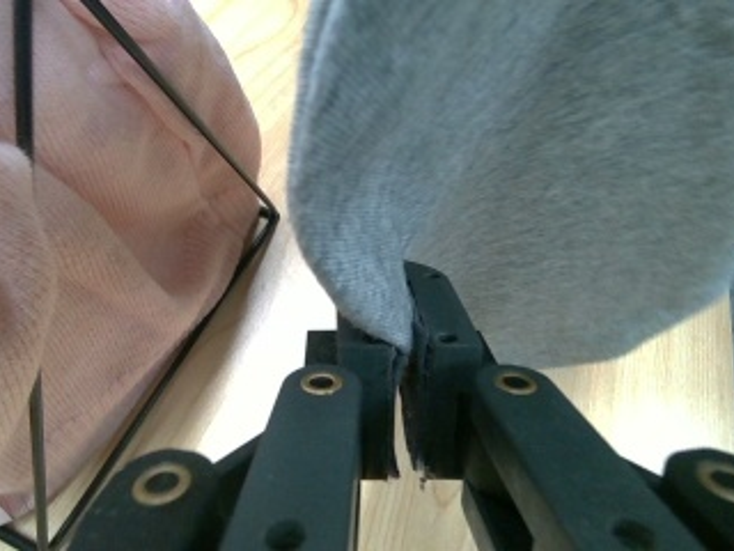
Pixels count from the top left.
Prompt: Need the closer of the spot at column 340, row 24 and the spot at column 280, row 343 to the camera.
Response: The spot at column 340, row 24

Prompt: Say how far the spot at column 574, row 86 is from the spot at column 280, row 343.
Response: Approx. 18.6 cm

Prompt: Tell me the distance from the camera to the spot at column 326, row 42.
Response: Approx. 6.2 cm

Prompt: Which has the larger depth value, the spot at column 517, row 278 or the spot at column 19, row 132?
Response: The spot at column 517, row 278

